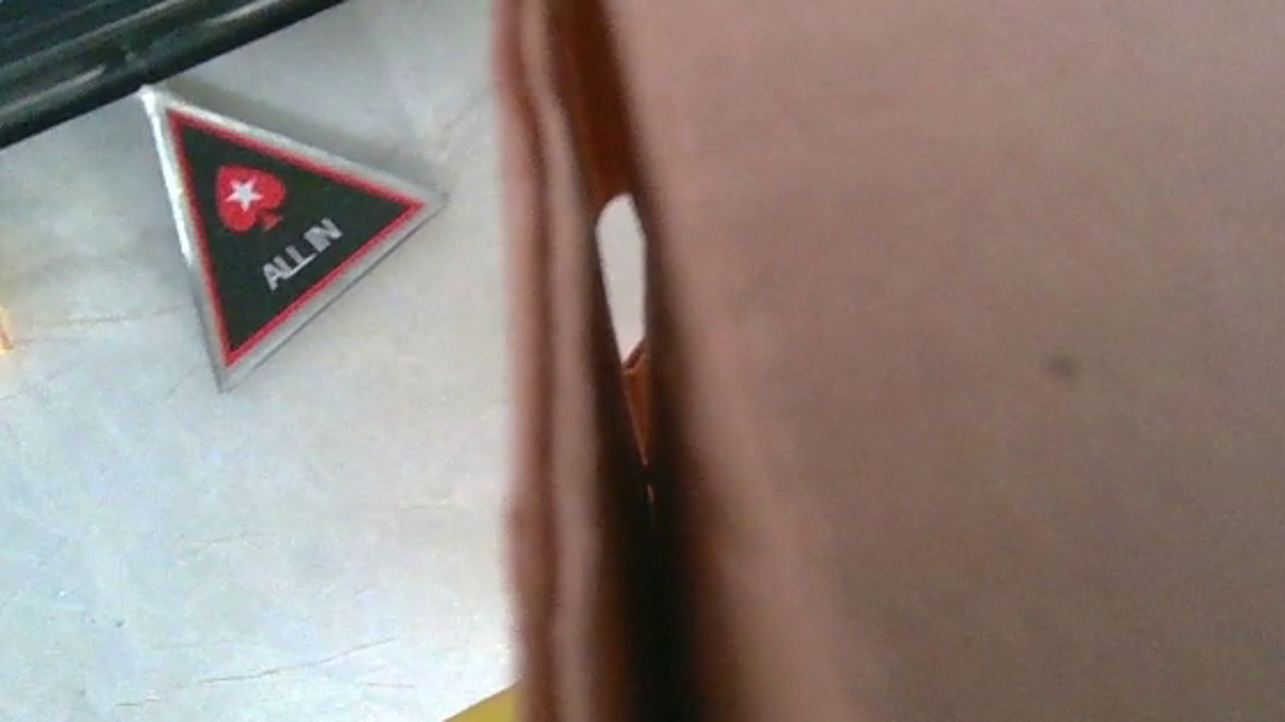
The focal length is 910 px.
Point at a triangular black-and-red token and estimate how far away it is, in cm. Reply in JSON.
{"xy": [288, 221], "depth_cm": 20.8}
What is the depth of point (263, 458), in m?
0.22
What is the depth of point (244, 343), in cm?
20.7
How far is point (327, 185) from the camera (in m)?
0.21
